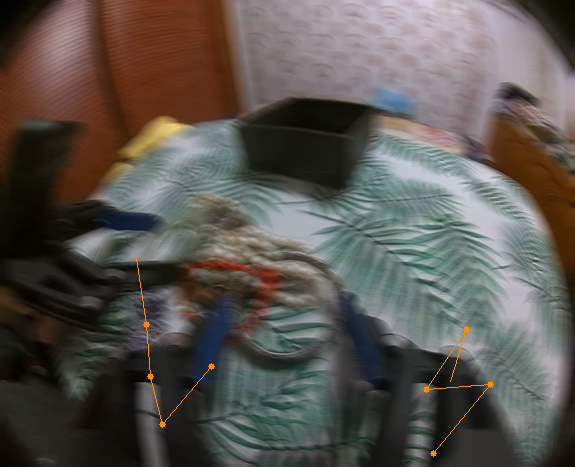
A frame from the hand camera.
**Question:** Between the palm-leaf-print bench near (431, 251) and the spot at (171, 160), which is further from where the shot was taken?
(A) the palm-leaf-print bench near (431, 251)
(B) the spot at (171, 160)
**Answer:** B

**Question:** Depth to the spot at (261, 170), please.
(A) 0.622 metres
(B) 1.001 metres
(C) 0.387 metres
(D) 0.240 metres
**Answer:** D

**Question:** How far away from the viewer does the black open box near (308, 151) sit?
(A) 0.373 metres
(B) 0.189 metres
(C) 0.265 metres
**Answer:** B

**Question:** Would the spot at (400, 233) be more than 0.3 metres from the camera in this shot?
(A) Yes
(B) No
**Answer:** B

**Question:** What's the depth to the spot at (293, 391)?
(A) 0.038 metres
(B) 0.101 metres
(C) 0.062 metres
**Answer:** B

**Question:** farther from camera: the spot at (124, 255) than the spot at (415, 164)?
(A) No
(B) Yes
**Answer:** A

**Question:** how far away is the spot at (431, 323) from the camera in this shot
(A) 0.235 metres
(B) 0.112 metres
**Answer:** B

